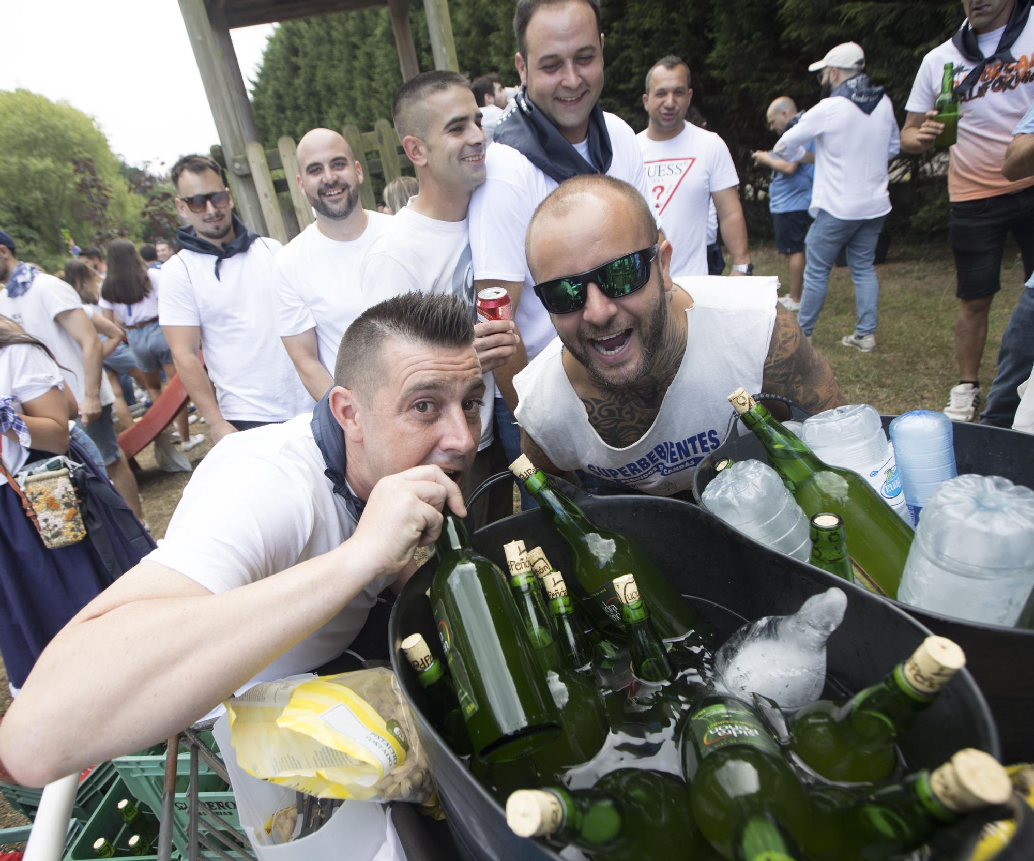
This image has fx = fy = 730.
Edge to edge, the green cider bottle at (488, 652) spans 64 millimeters.
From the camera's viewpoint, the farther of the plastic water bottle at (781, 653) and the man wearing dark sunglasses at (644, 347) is the man wearing dark sunglasses.
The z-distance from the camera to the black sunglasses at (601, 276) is 855 millimeters.
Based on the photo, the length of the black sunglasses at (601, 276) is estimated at 147 millimeters.
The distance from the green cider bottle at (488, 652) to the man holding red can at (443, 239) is 1047 millimeters.
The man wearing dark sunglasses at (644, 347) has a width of 409 millimeters.
